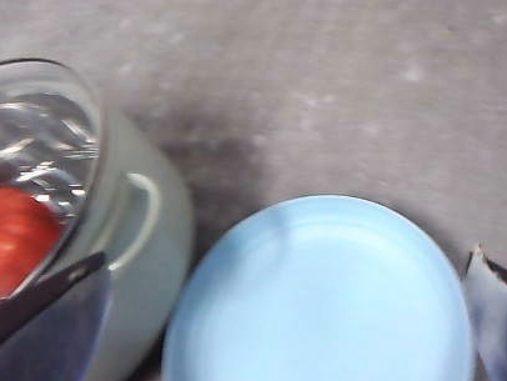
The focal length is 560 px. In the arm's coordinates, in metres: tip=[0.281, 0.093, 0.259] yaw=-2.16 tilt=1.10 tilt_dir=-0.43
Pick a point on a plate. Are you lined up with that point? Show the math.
Plate: at (320, 327)
Going straight down, the gripper lands: below the image
Gap right in the image ~ -0.047 m
Gap up in the image ~ 0.092 m
Image right, in the arm's axes = (cos(yaw), sin(yaw)) = (cos(-2.16), sin(-2.16)) = (-0.556, -0.831)
Image up, in the arm's axes = (-sin(yaw), cos(yaw)) = (0.831, -0.556)
Move = gap right * image right + gap up * image up = -0.047 * (-0.556, -0.831) + 0.092 * (0.831, -0.556) = (0.103, -0.012) m
New position = tip + move = (0.281, 0.093) + (0.103, -0.012) = (0.384, 0.081) m
Length of the move = sqrt(0.103**2 + (-0.012)**2) = 0.104 m
Lined up (within 0.02 m)? 0.104 >= 0.02, so no
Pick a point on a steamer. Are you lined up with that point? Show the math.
Steamer: at (135, 234)
Going straight down, the gripper lands: below the image
Gap right in the image ~ -0.139 m
Gap up in the image ~ 0.120 m
Image right, in the arm's axes = (cos(yaw), sin(yaw)) = (cos(-2.16), sin(-2.16)) = (-0.556, -0.831)
Image up, in the arm's axes = (-sin(yaw), cos(yaw)) = (0.831, -0.556)
Move = gap right * image right + gap up * image up = -0.139 * (-0.556, -0.831) + 0.120 * (0.831, -0.556) = (0.177, 0.049) m
New position = tip + move = (0.281, 0.093) + (0.177, 0.049) = (0.458, 0.142) m
Length of the move = sqrt(0.177**2 + 0.049**2) = 0.184 m
Lined up (within 0.02 m)? 0.184 >= 0.02, so no
